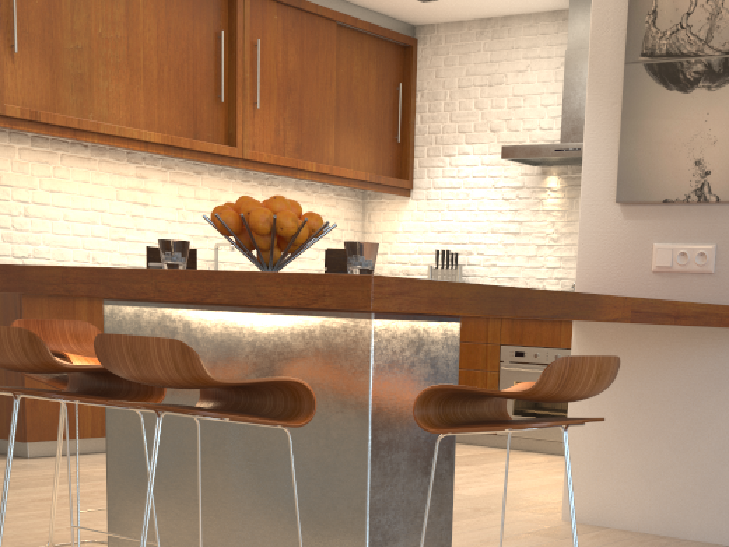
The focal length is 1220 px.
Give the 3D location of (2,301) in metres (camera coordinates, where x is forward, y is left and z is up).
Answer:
(6.63, 1.84, -0.17)

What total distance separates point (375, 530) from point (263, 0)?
217 inches

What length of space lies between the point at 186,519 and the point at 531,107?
5609mm

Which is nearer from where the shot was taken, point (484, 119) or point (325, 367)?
point (325, 367)

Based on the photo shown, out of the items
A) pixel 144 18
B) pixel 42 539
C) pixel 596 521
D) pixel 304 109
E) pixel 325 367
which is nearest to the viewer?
pixel 325 367

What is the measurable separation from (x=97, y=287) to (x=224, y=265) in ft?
17.3

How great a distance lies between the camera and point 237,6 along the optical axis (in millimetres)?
7894

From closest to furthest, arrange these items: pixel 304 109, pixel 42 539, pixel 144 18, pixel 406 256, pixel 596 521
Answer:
pixel 42 539
pixel 596 521
pixel 144 18
pixel 304 109
pixel 406 256

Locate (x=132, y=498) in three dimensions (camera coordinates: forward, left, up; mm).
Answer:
(3664, 692, -662)

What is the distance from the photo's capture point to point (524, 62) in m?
8.62

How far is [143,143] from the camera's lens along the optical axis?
7.35 m

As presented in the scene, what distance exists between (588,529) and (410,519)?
6.20 feet

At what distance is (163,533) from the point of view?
3575 mm

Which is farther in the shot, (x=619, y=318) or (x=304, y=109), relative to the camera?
(x=304, y=109)

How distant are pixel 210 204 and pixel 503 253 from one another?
198cm

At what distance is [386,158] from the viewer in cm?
907

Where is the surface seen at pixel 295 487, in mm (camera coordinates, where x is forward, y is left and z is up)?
(2994, 173, -516)

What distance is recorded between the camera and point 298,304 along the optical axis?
270cm

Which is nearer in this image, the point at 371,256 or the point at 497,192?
the point at 371,256

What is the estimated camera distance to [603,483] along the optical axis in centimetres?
498

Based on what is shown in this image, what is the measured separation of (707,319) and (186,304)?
1.59m

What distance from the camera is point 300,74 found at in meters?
8.34

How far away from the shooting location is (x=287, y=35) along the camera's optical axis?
27.1 ft
